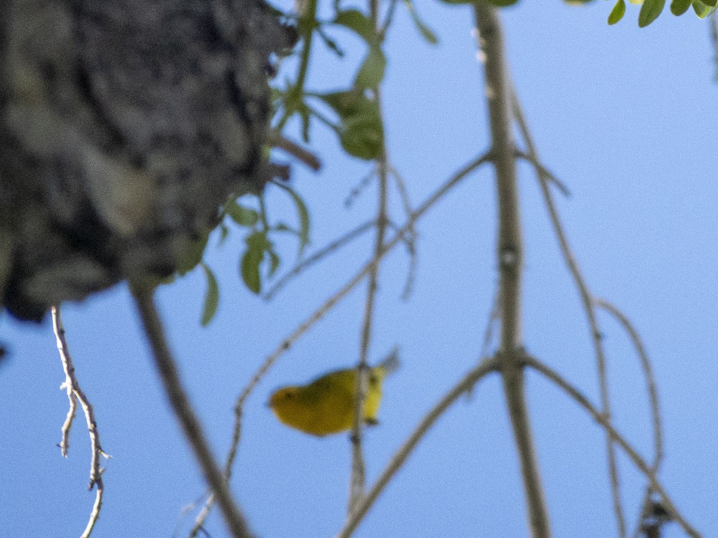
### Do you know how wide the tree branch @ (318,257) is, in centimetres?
0.6 centimetres

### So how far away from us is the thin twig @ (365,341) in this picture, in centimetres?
93.5 centimetres

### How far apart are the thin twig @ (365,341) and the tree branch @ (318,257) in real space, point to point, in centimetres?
11.3 centimetres

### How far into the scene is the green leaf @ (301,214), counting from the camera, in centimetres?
84.0 centimetres

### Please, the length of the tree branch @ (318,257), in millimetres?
93 millimetres

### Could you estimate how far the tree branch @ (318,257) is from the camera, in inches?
33.4 inches

